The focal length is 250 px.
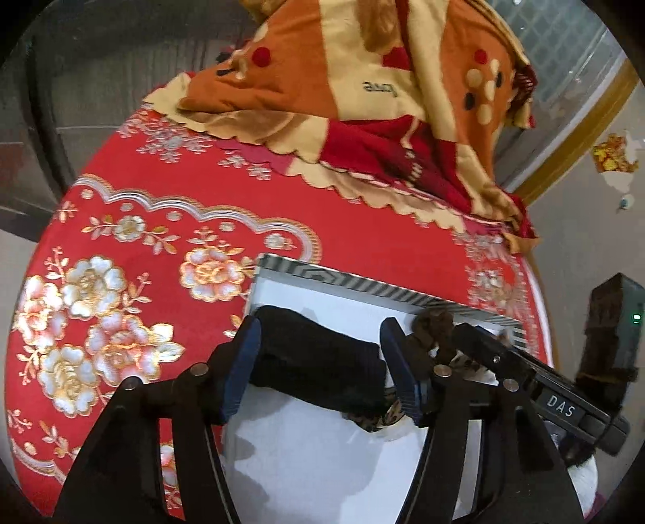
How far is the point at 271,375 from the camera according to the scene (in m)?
0.131

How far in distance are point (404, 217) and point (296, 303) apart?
0.621ft

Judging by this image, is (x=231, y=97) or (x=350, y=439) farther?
(x=231, y=97)

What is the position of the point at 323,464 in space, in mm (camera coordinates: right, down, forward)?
(3, 143, 134)

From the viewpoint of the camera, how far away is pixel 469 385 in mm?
68

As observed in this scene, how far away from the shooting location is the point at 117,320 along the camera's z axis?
0.436 ft

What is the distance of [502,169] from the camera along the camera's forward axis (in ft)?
1.922

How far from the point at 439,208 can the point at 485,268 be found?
0.120 meters

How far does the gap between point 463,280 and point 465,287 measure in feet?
0.033

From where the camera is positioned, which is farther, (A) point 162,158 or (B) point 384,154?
(B) point 384,154

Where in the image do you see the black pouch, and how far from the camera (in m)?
(319, 363), 0.139 m

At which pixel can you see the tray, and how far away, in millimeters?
(363, 282), 183 millimeters

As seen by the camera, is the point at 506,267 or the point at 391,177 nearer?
the point at 391,177

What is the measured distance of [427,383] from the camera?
0.234ft

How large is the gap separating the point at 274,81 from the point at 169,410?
0.347m

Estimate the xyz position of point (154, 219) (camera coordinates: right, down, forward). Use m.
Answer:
(-0.144, -0.039, 0.180)

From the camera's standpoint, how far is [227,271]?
7.30 inches

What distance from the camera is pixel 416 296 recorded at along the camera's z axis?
0.195 metres

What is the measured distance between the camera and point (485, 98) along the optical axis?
11.67 inches
